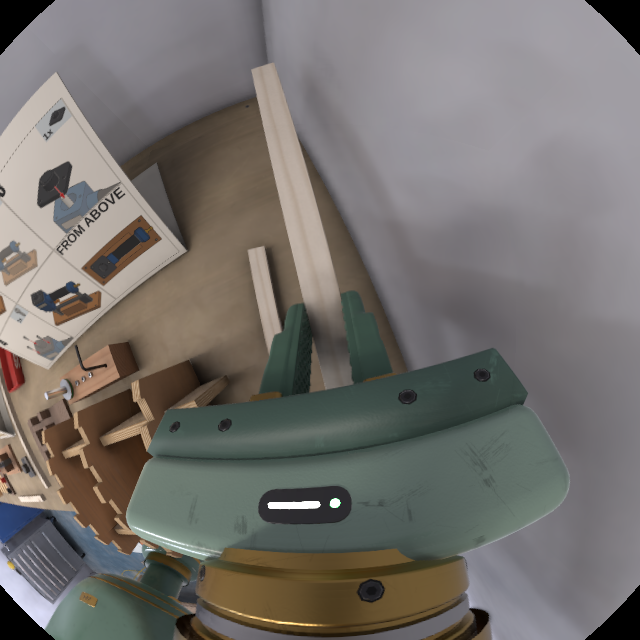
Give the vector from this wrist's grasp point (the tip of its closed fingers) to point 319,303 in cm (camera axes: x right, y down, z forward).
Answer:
(-0.4, -0.4, -0.6)

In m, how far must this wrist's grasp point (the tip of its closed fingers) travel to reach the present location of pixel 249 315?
0.193

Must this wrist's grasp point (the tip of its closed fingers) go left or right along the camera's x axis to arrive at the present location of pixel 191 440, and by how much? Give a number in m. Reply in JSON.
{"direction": "left", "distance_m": 0.042}

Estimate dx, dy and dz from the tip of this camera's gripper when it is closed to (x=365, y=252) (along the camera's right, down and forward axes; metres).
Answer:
(0.054, -0.081, 0.156)

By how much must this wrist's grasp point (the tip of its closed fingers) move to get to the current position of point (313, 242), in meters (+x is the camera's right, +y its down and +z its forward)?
(-0.008, -0.041, -0.007)

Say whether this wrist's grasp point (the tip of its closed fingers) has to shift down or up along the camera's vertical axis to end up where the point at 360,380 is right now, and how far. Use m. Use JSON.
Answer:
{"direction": "down", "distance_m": 0.026}

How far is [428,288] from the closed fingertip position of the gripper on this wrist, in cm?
10.1

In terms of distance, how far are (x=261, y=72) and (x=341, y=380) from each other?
0.871ft

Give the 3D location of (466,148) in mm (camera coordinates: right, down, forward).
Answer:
(72, -85, 88)

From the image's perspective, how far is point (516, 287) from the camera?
0.332 ft

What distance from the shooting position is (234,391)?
320mm

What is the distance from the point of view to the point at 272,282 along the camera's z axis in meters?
0.320

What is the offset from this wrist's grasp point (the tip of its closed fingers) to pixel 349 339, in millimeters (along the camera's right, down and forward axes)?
(9, 13, -47)

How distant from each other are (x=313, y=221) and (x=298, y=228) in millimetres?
10

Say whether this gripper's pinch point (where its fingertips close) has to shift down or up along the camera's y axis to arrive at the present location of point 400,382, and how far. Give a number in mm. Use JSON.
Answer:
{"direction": "down", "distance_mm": 21}

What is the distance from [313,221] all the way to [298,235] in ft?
0.041

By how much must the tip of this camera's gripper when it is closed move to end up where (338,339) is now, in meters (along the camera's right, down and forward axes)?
(0.007, 0.017, -0.006)

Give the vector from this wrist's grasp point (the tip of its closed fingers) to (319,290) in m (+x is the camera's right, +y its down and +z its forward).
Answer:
(-0.004, -0.012, -0.006)

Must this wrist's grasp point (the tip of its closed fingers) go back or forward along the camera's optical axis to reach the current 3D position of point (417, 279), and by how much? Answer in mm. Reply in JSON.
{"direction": "forward", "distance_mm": 57}

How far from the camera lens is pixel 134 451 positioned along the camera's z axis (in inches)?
9.90
